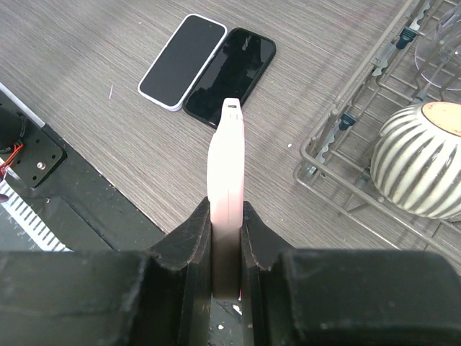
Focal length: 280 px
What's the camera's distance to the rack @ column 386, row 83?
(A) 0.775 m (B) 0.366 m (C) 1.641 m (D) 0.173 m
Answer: (B)
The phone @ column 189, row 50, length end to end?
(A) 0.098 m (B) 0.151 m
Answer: (B)
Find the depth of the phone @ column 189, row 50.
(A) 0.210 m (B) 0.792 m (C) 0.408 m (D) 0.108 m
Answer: (C)
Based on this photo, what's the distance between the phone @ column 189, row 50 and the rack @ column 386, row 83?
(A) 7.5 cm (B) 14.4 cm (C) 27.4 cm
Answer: (C)
